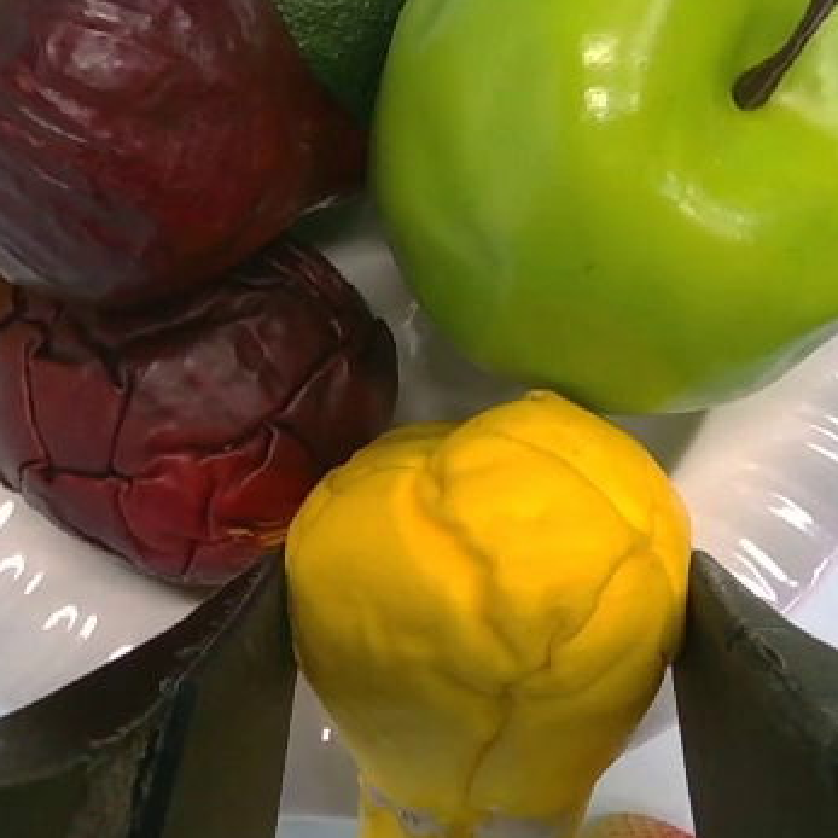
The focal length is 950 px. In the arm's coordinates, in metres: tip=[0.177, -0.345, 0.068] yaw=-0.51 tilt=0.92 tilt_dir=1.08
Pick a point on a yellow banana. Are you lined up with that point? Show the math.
Yellow banana: at (484, 604)
Spot straight below the gripper: (489, 578)
Gap right in the image ≈ 0.001 m
Gap up in the image ≈ 0.000 m
Image right, in the arm's axes = (cos(yaw), sin(yaw)) = (cos(-0.51), sin(-0.51)) = (0.873, -0.488)
Image up, in the arm's axes = (-sin(yaw), cos(yaw)) = (0.488, 0.873)
Move = gap right × image right + gap up × image up = 0.001 × (0.873, -0.488) + 0.000 × (0.488, 0.873) = (0.001, 0.000) m
Target = tip + move = (0.177, -0.345) + (0.001, 0.000) = (0.178, -0.345) m
Length of the move = √(0.001² + 0.000²) = 0.001 m
Lined up (within 0.02 m)? 0.001 < 0.02, so yes
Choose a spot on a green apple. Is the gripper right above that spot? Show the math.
Green apple: at (650, 131)
Spot straight below the gripper: (489, 578)
Gap right in the image ≈ 0.021 m
Gap up in the image ≈ 0.055 m
Image right, in the arm's axes = (cos(yaw), sin(yaw)) = (cos(-0.51), sin(-0.51)) = (0.873, -0.488)
Image up, in the arm's axes = (-sin(yaw), cos(yaw)) = (0.488, 0.873)
Move = gap right × image right + gap up × image up = 0.021 × (0.873, -0.488) + 0.055 × (0.488, 0.873) = (0.045, 0.038) m
Target = tip + move = (0.177, -0.345) + (0.045, 0.038) = (0.222, -0.307) m
Length of the move = √(0.045² + 0.038²) = 0.059 m
Lined up (within 0.02 m)? 0.059 ≥ 0.02, so no
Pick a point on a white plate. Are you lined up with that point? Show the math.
White plate: at (807, 481)
Spot straight below the gripper: (489, 578)
Gap right in the image ≈ 0.057 m
Gap up in the image ≈ 0.016 m
Image right, in the arm's axes = (cos(yaw), sin(yaw)) = (cos(-0.51), sin(-0.51)) = (0.873, -0.488)
Image up, in the arm's axes = (-sin(yaw), cos(yaw)) = (0.488, 0.873)
Move = gap right × image right + gap up × image up = 0.057 × (0.873, -0.488) + 0.016 × (0.488, 0.873) = (0.058, -0.014) m
Target = tip + move = (0.177, -0.345) + (0.058, -0.014) = (0.235, -0.359) m
Length of the move = √(0.058² + (-0.014)²) = 0.060 m
Lined up (within 0.02 m)? 0.060 ≥ 0.02, so no
